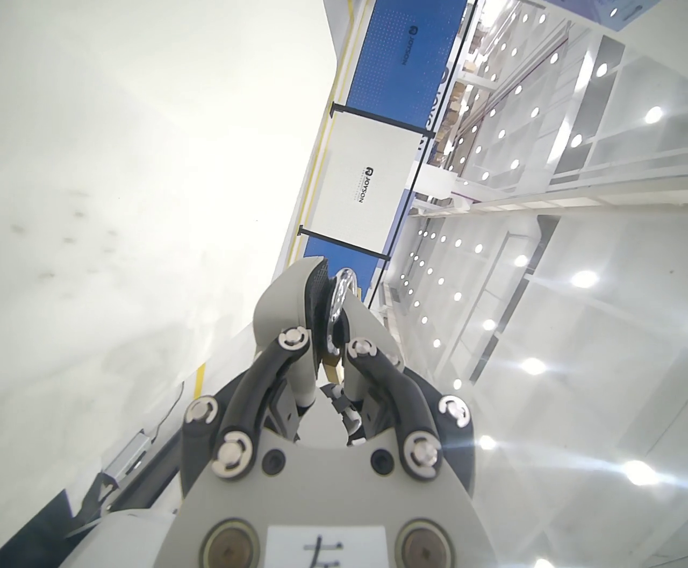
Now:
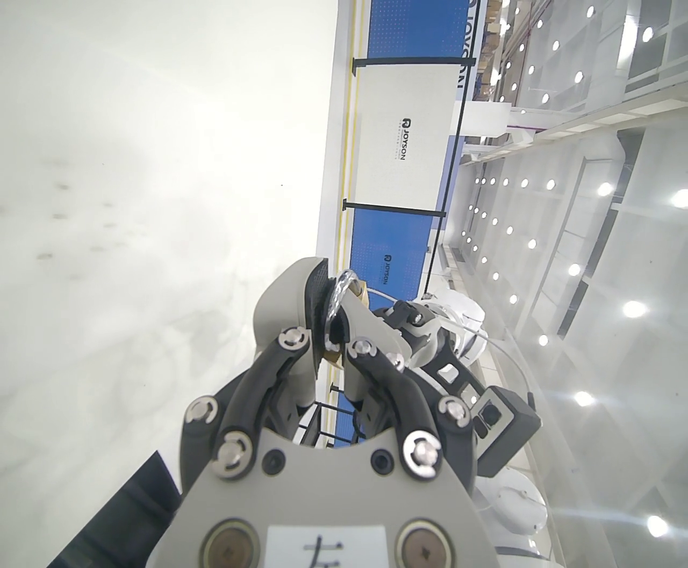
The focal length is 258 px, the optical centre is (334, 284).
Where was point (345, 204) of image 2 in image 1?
[300, 230]
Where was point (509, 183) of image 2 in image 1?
[445, 240]
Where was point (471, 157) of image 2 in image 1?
[418, 211]
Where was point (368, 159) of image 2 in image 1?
[330, 194]
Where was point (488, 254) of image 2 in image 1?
[421, 299]
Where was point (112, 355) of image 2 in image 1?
[75, 369]
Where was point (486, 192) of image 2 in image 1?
[426, 244]
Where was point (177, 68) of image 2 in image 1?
[200, 121]
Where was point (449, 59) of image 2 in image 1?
[413, 127]
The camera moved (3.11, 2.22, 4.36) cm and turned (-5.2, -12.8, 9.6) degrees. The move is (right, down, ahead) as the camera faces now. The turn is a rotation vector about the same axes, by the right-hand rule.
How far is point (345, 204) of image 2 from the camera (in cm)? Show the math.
Match in image 1: (300, 230)
Lens distortion: small
Corrected for the turn = (300, 230) rotated by (5.2, 12.8, -9.6) degrees = (347, 207)
Parallax in y = 207 - 204 = 3 px, too small to triangulate
Depth by eye ~ 323.3 cm
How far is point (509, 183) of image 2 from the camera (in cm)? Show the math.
Match in image 1: (445, 240)
Lens distortion: small
Corrected for the turn = (445, 240) rotated by (5.2, 12.8, -9.6) degrees = (513, 181)
Parallax in x = 513 - 509 = 4 px, too small to triangulate
Depth by eye ~ 922.7 cm
